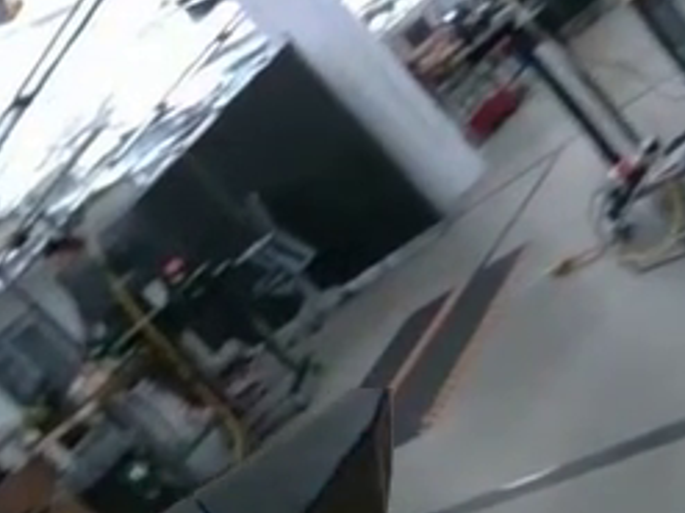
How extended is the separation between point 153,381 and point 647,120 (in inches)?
115.03

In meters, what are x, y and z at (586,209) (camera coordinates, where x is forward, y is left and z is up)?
(4.033, -1.129, 0.218)

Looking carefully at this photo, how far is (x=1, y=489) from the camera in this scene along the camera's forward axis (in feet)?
16.676

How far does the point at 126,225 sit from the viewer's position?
5037 mm

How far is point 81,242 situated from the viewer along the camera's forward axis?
515.3 centimetres

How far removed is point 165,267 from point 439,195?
4.988 feet

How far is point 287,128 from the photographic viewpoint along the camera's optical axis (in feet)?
15.984

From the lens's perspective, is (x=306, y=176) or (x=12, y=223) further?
(x=12, y=223)

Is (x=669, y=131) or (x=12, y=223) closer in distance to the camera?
(x=669, y=131)

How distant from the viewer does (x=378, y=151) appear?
4.818 m

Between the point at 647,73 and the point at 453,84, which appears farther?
the point at 453,84

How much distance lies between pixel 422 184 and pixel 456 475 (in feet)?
7.186

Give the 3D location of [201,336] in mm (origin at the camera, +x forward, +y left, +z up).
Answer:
(5045, 735, -438)

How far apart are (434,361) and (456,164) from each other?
47.73 inches

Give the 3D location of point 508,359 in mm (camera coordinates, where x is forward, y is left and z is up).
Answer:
(3366, -639, -391)

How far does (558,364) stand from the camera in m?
2.985

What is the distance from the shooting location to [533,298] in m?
3.706

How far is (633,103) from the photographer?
4.073m

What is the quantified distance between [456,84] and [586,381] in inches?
95.35

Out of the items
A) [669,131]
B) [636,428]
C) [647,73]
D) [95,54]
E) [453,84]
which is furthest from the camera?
[95,54]

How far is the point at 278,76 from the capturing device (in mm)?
4835

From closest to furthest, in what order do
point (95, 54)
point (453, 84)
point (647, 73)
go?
point (647, 73) → point (453, 84) → point (95, 54)

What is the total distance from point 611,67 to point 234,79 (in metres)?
2.124
